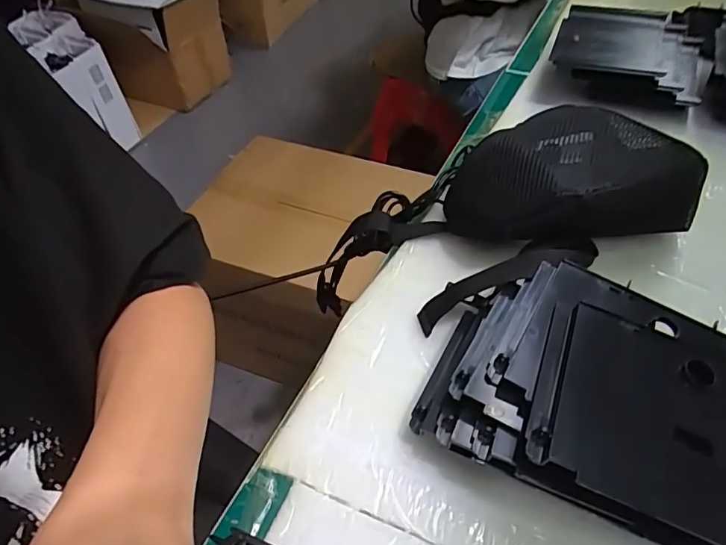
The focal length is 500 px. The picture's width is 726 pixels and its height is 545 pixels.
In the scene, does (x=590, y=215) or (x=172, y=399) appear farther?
(x=590, y=215)

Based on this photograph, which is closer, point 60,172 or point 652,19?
point 60,172

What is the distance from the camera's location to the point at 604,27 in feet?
2.221

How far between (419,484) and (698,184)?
13.15 inches

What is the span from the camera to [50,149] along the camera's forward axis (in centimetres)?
24.2

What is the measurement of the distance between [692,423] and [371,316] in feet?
0.833

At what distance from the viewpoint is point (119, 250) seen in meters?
0.279

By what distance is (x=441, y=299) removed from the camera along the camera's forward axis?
1.363ft

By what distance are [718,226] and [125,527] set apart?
0.546 m

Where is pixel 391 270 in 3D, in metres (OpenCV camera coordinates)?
(0.028, 0.000, 0.481)

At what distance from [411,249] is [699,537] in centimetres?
32.6

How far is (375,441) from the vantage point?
0.362 m

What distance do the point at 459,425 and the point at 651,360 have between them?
5.16 inches

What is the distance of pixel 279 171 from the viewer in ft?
3.751

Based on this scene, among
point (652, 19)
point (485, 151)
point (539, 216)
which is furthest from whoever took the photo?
point (652, 19)

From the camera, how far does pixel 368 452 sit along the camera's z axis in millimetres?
356

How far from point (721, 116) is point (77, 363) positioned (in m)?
0.691

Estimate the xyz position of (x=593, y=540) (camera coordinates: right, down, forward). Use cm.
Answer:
(14.8, 17.2, 30.1)

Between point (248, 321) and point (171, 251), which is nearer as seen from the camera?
point (171, 251)

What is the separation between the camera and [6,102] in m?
0.214

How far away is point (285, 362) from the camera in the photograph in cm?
112.0

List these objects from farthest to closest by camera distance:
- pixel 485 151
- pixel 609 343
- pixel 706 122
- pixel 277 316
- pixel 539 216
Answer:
1. pixel 277 316
2. pixel 706 122
3. pixel 485 151
4. pixel 539 216
5. pixel 609 343

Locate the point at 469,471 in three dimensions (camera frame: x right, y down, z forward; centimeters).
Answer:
(7.6, 14.1, 34.0)
